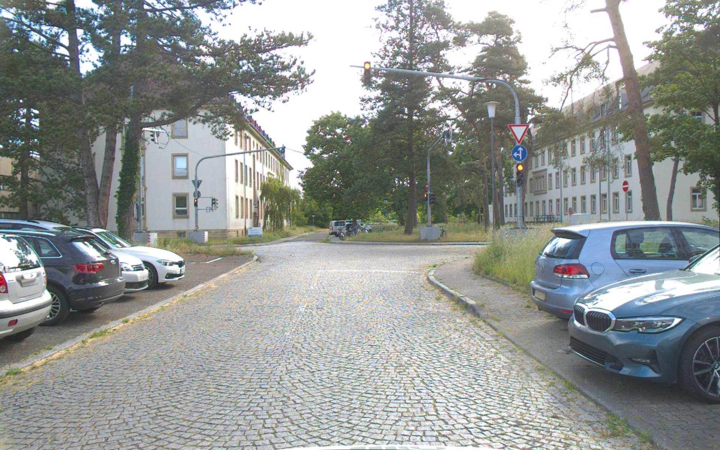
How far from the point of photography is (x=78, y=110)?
26613 mm

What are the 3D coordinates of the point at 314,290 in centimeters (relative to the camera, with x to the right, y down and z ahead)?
(-118, 152, 1403)

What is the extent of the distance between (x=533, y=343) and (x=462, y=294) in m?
4.34

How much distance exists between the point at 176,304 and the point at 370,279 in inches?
225

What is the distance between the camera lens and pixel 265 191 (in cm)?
7414

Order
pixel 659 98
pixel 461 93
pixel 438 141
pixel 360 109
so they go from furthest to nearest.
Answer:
pixel 360 109, pixel 461 93, pixel 438 141, pixel 659 98

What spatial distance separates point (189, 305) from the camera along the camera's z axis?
1218 cm

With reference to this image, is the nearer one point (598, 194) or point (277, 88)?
point (277, 88)

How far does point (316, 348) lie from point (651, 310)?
12.6 feet

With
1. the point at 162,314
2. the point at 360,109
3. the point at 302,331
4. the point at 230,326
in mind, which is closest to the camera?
the point at 302,331

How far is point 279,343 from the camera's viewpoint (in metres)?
7.83

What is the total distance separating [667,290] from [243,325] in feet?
20.0

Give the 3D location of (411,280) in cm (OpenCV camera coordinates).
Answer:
(125, 156, 1678)

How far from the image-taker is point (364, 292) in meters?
13.5

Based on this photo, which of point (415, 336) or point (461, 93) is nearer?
point (415, 336)

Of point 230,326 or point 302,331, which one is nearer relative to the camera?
point 302,331

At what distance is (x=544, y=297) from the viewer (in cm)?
858

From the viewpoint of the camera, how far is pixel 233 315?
34.2ft

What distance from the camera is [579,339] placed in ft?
20.9

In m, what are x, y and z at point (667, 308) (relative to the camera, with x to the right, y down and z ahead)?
(2.65, 0.73, 5.33)

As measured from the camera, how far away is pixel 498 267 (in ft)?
48.5

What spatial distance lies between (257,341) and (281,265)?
1494cm

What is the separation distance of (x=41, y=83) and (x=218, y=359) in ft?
60.8
